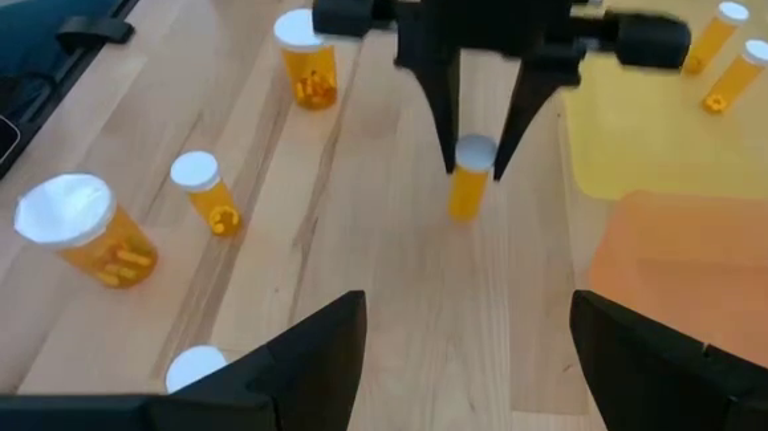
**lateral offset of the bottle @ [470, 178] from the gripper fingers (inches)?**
Right 0.7 inches.

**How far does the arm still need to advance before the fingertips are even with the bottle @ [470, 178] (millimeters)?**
168 millimeters.

